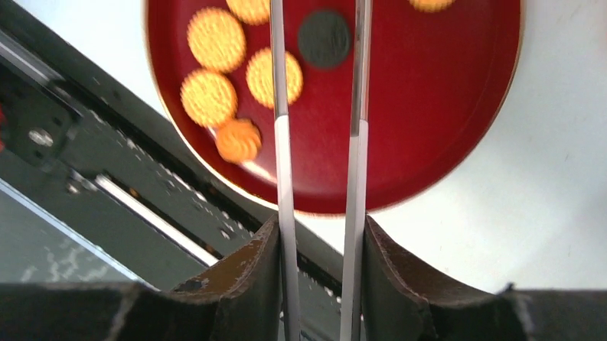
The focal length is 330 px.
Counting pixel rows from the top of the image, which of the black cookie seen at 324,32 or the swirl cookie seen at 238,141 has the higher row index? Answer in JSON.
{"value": "the swirl cookie"}
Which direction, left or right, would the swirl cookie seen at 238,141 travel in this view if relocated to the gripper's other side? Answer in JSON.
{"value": "right"}
